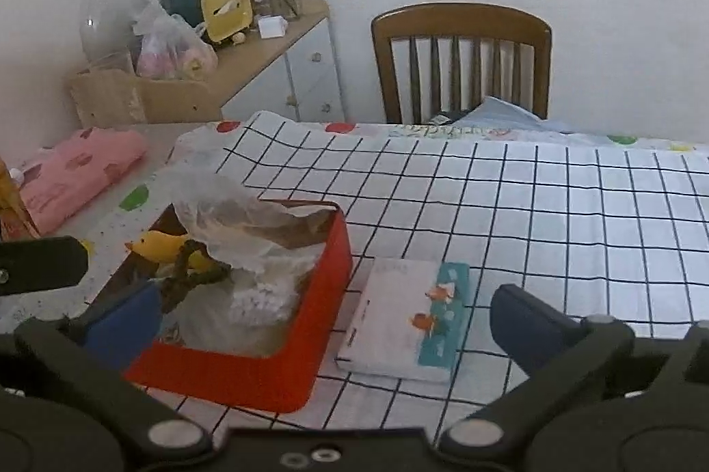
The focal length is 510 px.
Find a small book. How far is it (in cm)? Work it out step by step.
Pixel: (408, 322)
Endpoints: (355, 311), (465, 324)
Apparent size = √((465 − 355)² + (324 − 311)²) = 111 px
Actual size ≈ 8.6 cm
Distance from the camera = focal length × actual size / apparent size = 510 × 8.6 / 111 = 39.5 cm
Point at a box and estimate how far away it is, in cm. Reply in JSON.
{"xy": [275, 383], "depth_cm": 32.0}
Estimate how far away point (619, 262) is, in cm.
40.1
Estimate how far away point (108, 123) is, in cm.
89.5
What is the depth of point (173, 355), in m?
0.333
